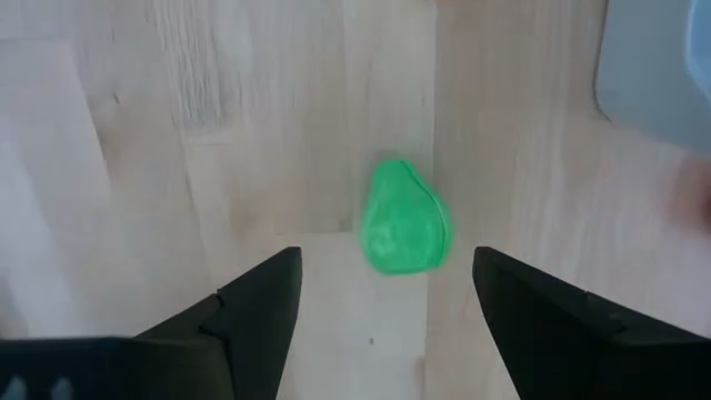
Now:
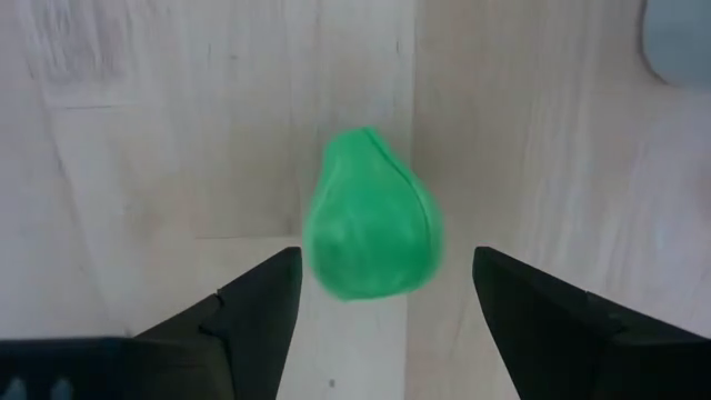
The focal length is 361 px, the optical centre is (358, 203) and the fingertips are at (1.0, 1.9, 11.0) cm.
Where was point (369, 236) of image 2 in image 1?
[406, 235]
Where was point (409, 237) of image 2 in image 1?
[432, 236]
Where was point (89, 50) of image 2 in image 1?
[213, 108]
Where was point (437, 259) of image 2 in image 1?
[449, 250]
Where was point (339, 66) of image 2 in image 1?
[382, 112]
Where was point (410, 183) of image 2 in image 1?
[432, 199]
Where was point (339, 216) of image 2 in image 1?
[386, 221]
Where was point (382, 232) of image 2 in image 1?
[414, 232]
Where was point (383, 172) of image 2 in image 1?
[414, 191]
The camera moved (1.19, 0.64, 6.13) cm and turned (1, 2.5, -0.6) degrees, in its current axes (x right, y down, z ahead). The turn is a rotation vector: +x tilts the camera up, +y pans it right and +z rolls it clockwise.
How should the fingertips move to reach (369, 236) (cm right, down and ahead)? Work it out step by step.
Same point in image 1: (406, 235)
Lens distortion: small
Corrected for the turn = (406, 235) rotated by (-1, -2.5, 0.6) degrees = (390, 242)
Disparity in x = 390 − 369 = 21 px
Pixels from centre = 390 − 358 = 32 px
Depth = (focal length × move right − pixels from centre × move ahead) / disparity = (361 × 1.19 − 32 × 6.13) / 21 = (429.59 − 196.16) / 21 = 233.43 / 21 = 11.1 cm
Right of the camera = (x − centre x) × depth / focal length = (369 − 358) × 11.1 / 361 = 0.3 cm
Down from the camera = (y − centre y) × depth / focal length = (236 − 203) × 11.1 / 361 = 1.0 cm
From the fingertips = (right, down, depth) − fingertips = (0.3, 1.0, 11.1) − (1.0, 1.9, 11.0) = (-0.7, -0.9, 0.1) cm
Would closing now pinch that exact spot? yes
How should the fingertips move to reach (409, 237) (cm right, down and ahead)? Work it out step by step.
Same point in image 1: (432, 236)
Lens distortion: small
Corrected for the turn = (432, 236) rotated by (-1, -2.5, 0.6) degrees = (415, 243)
Disparity in x = 415 − 409 = 6 px, too small to triangulate
Estimated depth ≈ 11.1 cm
Right of the camera = (x − centre x) × depth / focal length = (409 − 358) × 11.1 / 361 = 1.6 cm
Down from the camera = (y − centre y) × depth / focal length = (237 − 203) × 11.1 / 361 = 1.0 cm
From the fingertips = (right, down, depth) − fingertips = (1.6, 1.0, 11.1) − (1.0, 1.9, 11.0) = (0.6, -0.9, 0.1) cm
Would closing now pinch that exact spot? yes
